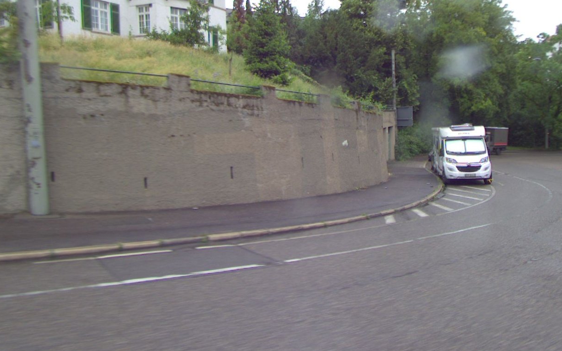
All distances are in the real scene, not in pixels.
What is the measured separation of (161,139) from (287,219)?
379cm

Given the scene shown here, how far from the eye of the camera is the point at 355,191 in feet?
49.7

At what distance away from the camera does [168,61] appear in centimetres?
1506

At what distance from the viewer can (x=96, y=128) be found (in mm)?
10353

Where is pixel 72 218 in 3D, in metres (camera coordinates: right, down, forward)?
(-4.05, 0.79, 9.05)

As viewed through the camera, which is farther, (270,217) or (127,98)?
(127,98)

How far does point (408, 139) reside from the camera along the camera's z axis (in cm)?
4229

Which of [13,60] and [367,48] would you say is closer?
[13,60]

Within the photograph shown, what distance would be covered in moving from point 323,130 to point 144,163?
6902 millimetres

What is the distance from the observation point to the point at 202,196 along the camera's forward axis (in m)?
12.0

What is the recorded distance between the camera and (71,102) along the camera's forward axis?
10.0 m

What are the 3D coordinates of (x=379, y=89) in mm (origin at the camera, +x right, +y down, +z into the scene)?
(8792, -7346, 39602)

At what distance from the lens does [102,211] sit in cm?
1005

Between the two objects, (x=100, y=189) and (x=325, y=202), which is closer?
(x=100, y=189)

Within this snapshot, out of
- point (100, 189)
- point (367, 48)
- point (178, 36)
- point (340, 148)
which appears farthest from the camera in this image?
point (367, 48)

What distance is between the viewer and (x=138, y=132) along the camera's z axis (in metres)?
10.9

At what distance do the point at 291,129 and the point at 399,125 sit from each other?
31947mm

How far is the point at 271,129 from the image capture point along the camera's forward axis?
44.8 feet

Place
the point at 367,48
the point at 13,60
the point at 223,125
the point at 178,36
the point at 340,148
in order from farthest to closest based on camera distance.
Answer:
the point at 367,48, the point at 178,36, the point at 340,148, the point at 223,125, the point at 13,60

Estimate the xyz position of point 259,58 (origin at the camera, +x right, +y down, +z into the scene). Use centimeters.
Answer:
(-100, -518, 2073)

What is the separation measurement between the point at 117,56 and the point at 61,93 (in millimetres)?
4508

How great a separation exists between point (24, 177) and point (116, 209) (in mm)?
1908

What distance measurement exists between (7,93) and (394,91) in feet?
129
